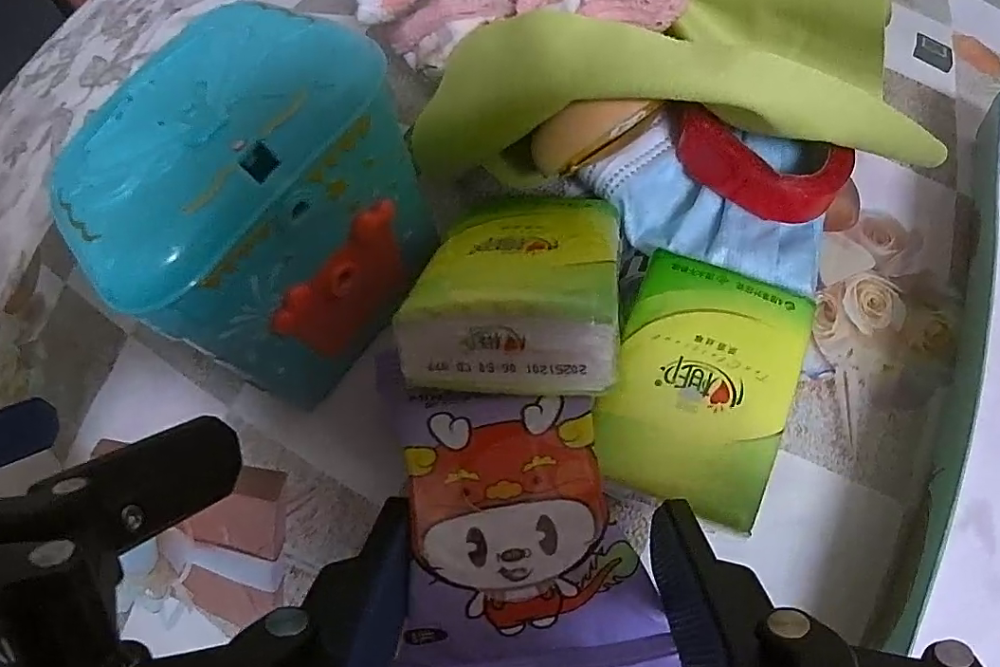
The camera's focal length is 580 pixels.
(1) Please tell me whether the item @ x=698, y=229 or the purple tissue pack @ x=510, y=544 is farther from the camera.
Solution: The item @ x=698, y=229
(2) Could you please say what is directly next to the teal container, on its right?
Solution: A green tissue pack
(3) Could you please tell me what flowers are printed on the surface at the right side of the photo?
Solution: Pale roses
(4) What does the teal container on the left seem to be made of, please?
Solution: Plastic
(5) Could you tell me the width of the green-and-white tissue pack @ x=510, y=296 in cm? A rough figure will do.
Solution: 4 cm
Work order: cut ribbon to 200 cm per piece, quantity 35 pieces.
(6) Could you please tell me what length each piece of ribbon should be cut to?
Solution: 200 cm
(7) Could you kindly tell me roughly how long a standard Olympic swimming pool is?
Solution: A standard Olympic swimming pool is 50 metres long.
